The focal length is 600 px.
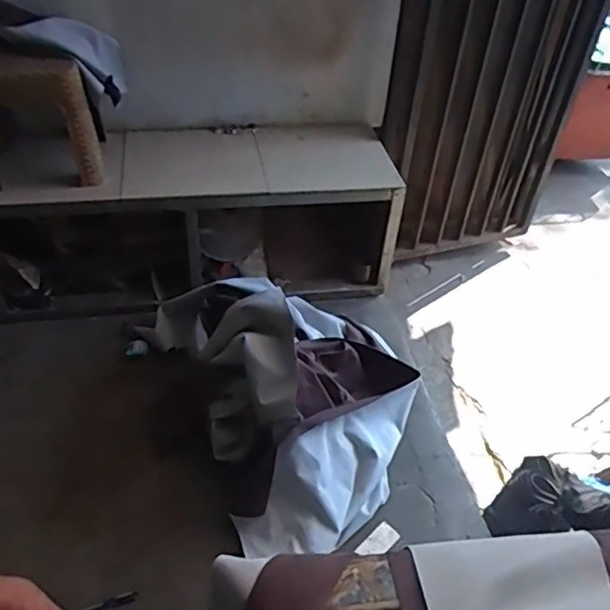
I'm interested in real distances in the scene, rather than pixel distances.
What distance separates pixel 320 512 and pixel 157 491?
1.293ft

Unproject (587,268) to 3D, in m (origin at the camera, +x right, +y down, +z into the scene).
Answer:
(1.180, -0.150, 2.516)

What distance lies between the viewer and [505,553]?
0.543 meters

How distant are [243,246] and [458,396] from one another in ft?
2.650

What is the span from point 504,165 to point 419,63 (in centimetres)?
54.9

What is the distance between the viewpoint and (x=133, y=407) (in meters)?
1.518

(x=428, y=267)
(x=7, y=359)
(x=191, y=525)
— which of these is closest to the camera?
(x=191, y=525)

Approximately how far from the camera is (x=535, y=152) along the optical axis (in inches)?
86.48

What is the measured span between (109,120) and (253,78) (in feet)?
1.497

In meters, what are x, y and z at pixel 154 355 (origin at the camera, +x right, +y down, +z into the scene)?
(-0.417, 0.140, 1.643)

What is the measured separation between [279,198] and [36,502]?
989 millimetres

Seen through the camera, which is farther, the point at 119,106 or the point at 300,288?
the point at 300,288

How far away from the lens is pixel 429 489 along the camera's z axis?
4.750ft

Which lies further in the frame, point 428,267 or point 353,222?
point 428,267

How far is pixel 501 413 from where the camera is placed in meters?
1.792

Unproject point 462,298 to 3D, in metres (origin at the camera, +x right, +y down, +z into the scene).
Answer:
(0.578, -0.022, 2.194)

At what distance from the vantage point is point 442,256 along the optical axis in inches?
90.91

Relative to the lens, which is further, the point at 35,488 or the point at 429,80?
the point at 429,80

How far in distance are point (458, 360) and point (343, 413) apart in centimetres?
75.2

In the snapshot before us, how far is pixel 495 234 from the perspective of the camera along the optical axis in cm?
234.4

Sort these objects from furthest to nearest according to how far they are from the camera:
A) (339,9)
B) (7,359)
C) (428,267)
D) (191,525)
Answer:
(428,267), (339,9), (7,359), (191,525)

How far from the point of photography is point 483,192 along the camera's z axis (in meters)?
2.232

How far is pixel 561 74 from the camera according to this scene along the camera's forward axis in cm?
203.2
